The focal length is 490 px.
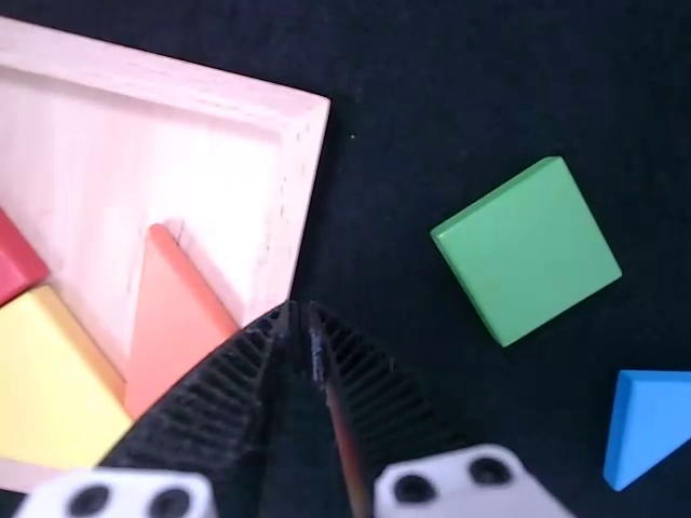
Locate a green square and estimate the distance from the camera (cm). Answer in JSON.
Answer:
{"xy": [526, 248], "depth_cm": 12.0}

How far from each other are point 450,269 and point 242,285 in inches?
2.18

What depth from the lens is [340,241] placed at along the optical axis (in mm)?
129

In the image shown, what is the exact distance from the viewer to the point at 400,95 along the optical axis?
4.79 inches

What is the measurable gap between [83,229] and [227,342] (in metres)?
0.052

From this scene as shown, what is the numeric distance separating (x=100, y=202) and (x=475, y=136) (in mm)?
96

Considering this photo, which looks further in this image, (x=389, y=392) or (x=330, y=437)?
(x=330, y=437)

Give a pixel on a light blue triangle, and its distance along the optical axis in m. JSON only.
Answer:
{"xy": [648, 426], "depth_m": 0.132}

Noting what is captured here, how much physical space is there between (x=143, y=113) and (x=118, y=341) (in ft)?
0.197

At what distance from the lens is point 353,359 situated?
10.6cm

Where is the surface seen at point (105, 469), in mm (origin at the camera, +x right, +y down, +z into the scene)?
(-37, 34, 77)

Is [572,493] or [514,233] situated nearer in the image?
[514,233]

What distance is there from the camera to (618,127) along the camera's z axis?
0.407ft

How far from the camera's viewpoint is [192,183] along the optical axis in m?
0.124

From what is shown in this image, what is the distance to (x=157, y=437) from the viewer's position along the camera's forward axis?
0.084 meters

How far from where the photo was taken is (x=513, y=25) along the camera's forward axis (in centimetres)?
11.9

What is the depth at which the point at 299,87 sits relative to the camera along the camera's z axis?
121mm

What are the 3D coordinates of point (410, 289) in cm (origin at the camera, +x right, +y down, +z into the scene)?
(1.9, 1.0, 13.2)

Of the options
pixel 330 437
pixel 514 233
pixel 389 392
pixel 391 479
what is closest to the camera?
pixel 391 479
